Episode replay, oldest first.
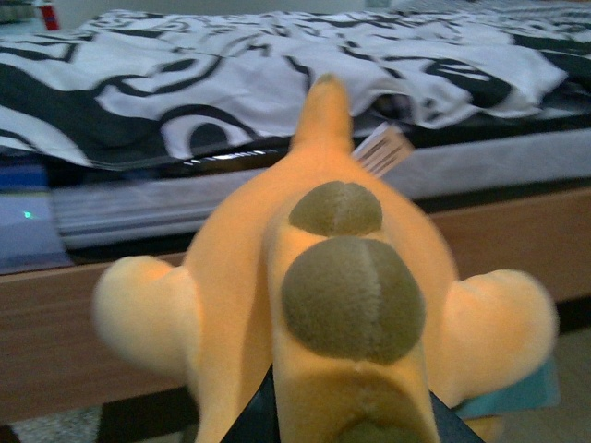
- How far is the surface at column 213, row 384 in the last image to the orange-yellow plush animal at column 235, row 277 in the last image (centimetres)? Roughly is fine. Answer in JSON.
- {"value_cm": 3}
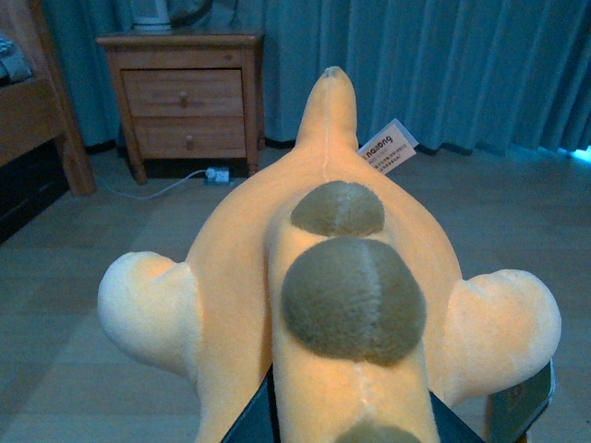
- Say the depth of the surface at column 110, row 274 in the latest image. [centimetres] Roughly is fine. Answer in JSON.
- {"value_cm": 16}
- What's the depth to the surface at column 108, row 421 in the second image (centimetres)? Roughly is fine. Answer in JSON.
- {"value_cm": 63}
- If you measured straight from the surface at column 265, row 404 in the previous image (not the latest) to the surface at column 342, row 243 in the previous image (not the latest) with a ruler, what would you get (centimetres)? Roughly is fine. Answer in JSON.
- {"value_cm": 3}
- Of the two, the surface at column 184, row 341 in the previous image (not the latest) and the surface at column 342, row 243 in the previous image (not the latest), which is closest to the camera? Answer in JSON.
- {"value": "surface at column 342, row 243 in the previous image (not the latest)"}
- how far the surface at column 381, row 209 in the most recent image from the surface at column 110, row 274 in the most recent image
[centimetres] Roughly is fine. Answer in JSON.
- {"value_cm": 13}
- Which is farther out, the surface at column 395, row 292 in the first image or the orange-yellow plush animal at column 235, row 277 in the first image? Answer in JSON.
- {"value": "orange-yellow plush animal at column 235, row 277 in the first image"}
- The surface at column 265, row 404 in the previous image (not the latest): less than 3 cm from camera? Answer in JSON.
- {"value": false}
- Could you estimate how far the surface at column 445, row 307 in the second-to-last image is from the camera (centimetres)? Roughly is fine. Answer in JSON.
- {"value_cm": 13}
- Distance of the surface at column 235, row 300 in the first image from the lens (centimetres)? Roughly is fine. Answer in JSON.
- {"value_cm": 12}
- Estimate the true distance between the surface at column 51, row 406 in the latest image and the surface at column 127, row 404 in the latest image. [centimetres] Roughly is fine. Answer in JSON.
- {"value_cm": 14}
